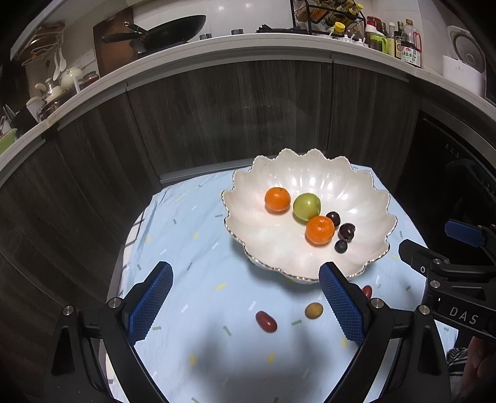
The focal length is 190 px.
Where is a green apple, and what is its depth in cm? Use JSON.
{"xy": [306, 206], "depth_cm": 30.0}
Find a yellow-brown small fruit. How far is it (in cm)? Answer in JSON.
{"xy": [313, 311], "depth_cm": 20.7}
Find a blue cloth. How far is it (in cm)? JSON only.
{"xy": [185, 242], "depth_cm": 32.6}
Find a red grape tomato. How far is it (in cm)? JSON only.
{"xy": [266, 321], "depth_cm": 20.9}
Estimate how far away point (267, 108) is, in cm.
49.0
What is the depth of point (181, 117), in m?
0.481
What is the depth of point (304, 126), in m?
0.537
